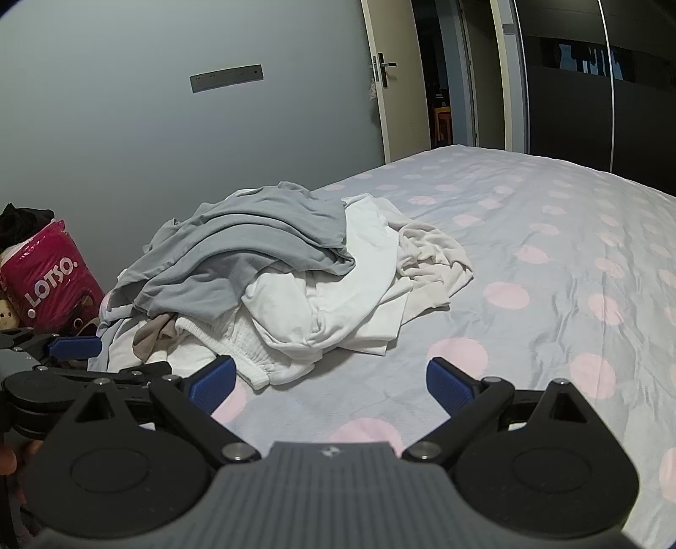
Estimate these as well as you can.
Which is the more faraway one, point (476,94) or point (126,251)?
Point (476,94)
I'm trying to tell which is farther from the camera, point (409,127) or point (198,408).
Point (409,127)
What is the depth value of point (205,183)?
Roughly 1.50 metres
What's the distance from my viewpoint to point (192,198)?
Roughly 1.48 metres
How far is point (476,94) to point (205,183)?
Roughly 3.06 metres
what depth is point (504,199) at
Roughly 0.74 metres
